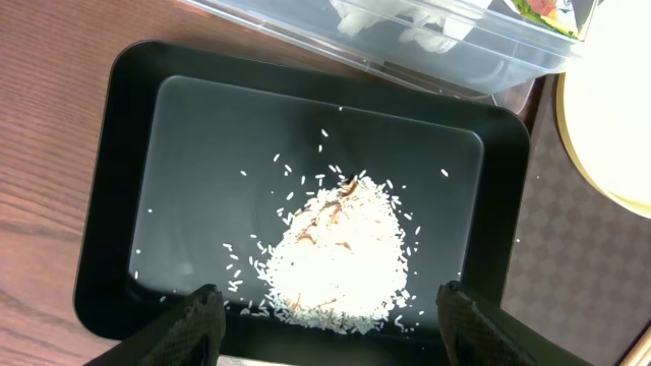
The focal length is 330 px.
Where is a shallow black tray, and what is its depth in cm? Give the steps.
Pixel: (133, 121)
Opposite edges: (93, 183), (509, 252)
Apparent span = √((509 − 93)² + (252 − 183)²) = 422 px
Actual span ≈ 27.3 cm
Distance from the camera = focal length × actual span / apparent span = 330 × 27.3 / 422 = 21.3 cm
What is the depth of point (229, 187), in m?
0.243
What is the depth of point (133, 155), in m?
0.227
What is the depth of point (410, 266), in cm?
25.2
